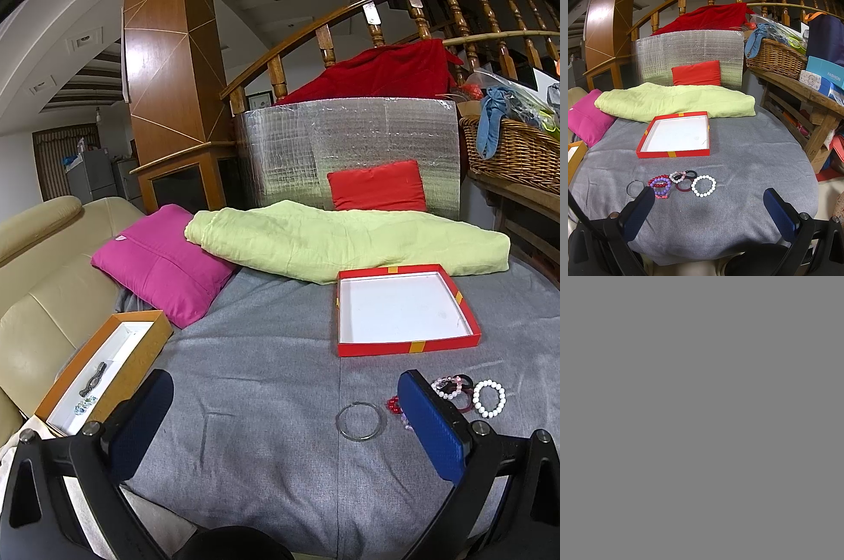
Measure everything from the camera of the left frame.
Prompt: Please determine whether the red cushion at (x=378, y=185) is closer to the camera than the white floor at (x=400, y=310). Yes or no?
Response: no

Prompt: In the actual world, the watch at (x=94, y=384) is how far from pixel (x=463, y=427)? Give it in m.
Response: 0.647 m

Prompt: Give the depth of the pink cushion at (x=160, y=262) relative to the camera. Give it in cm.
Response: 65.2 cm

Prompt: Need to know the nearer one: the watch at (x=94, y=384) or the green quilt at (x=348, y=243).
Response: the watch

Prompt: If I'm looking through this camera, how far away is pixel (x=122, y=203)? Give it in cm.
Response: 101.4 cm

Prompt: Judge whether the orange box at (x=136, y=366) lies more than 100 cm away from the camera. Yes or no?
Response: no

